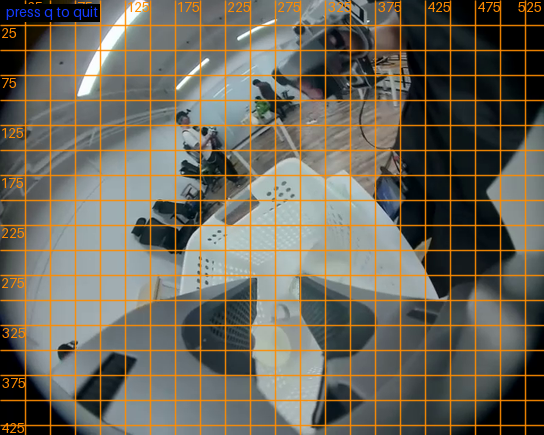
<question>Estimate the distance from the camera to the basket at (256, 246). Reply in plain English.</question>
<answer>1 ft, roughly.</answer>
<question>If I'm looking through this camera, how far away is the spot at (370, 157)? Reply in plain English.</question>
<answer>The spot at (370, 157) sits about 4 ft away.</answer>
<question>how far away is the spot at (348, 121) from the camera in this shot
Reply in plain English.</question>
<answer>Around 6 ft.</answer>
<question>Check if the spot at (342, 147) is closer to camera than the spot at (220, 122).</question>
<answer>yes</answer>
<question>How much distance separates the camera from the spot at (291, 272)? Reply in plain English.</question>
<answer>Somewhere near 1 ft.</answer>
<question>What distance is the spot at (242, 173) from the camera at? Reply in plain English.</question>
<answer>9 ft or so.</answer>
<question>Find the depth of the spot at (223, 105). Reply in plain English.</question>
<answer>It's roughly 11 ft from the lens.</answer>
